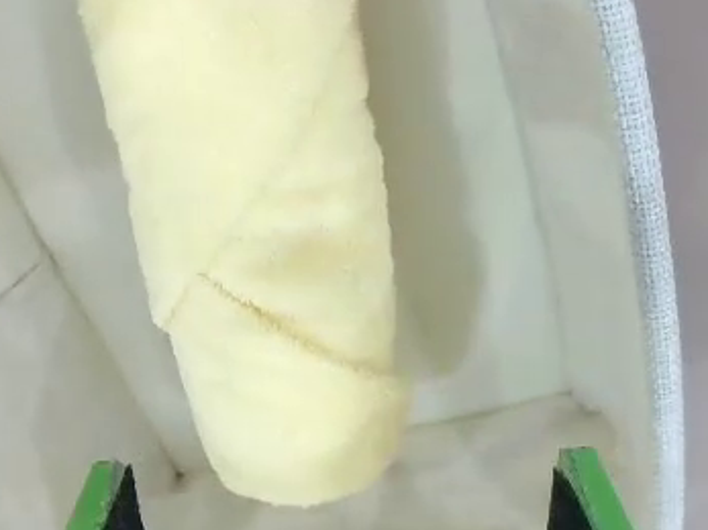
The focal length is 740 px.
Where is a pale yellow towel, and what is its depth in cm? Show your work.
Pixel: (245, 166)
Endpoints: (126, 180), (381, 147)
Size in the image = √((381 - 126)² + (180 - 147)²) = 257 px
Real size ≈ 7.9 cm
Distance from the camera = focal length · real size / size in the image = 740 · 7.9 / 257 = 22.7 cm
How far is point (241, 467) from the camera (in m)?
0.26
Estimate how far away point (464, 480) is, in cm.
30.0
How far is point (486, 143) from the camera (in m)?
0.27
